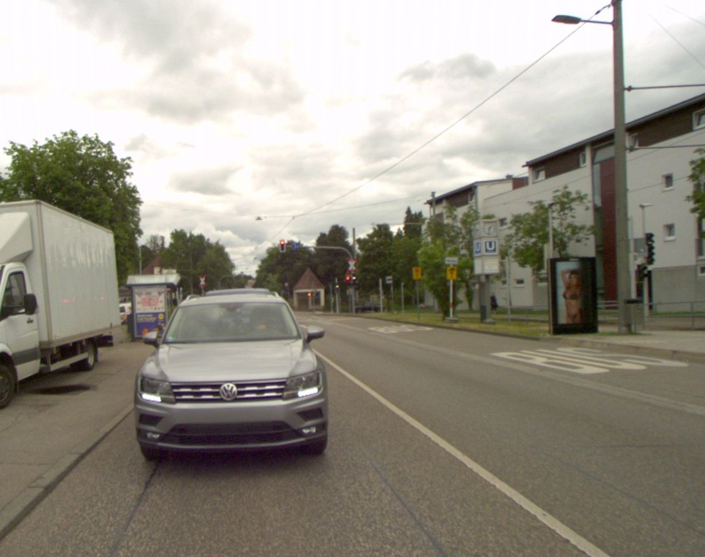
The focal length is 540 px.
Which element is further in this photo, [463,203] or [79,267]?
[463,203]

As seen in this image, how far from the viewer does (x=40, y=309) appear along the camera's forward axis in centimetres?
847

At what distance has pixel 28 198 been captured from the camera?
40773 millimetres

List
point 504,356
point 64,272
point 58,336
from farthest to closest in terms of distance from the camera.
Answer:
point 504,356, point 64,272, point 58,336

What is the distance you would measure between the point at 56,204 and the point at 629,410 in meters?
46.1

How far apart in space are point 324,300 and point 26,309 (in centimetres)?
7138

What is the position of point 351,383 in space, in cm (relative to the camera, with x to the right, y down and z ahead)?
(-11, 202, 1050)

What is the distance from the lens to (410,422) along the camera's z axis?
7350 millimetres

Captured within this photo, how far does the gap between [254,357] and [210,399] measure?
1014 mm

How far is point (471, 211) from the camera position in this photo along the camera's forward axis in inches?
1936

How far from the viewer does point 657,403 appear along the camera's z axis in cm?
895

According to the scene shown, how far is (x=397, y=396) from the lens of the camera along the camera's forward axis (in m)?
9.19

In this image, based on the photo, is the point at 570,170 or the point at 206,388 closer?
the point at 206,388

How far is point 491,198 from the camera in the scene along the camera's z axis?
49308 millimetres

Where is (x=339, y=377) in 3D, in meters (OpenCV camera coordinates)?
(-0.38, 2.05, 11.21)

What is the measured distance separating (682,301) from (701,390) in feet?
84.7

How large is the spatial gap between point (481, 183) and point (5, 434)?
4722 centimetres

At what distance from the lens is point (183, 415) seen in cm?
433

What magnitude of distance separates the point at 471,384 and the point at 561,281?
824 centimetres

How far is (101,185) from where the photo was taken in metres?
48.1

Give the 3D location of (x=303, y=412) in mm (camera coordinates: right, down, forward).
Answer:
(-473, 1194, 4754)

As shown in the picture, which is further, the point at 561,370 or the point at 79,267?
the point at 561,370

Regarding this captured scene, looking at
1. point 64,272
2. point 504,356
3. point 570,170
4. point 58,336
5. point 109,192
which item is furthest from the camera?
point 109,192
